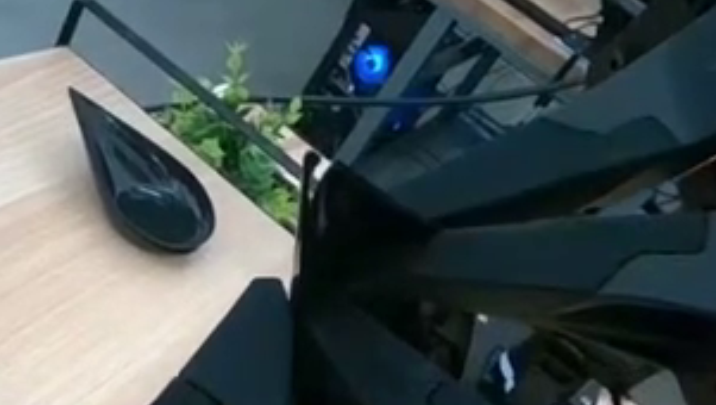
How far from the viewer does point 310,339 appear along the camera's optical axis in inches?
3.45

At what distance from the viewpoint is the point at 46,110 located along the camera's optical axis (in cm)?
37.2

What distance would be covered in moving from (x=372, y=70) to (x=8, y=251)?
2.125 m

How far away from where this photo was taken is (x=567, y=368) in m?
0.600

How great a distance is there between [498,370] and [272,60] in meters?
2.487

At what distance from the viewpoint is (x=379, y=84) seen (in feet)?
7.756

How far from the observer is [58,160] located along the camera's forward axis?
349mm

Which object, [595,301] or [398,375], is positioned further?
[595,301]

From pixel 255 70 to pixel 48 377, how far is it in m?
2.649

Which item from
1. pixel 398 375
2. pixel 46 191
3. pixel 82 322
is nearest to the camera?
pixel 398 375

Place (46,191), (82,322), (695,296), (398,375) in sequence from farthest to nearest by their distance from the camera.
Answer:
(46,191), (82,322), (695,296), (398,375)

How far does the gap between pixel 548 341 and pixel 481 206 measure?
501 mm

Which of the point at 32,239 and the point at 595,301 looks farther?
the point at 32,239

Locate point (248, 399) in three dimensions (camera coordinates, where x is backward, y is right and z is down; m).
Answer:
(-0.070, -0.010, 0.018)

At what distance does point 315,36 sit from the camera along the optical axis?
3.418 metres

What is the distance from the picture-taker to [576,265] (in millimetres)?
131

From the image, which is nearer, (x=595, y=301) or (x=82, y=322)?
(x=595, y=301)

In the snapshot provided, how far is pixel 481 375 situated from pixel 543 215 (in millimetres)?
512

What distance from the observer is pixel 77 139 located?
1.213 ft

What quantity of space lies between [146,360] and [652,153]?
0.711 ft

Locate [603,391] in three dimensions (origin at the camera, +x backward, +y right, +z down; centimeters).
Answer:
(-66.5, 19.2, 15.2)

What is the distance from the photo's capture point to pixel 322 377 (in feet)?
0.276

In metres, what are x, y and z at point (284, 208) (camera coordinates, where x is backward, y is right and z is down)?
(-0.427, -0.042, 0.003)
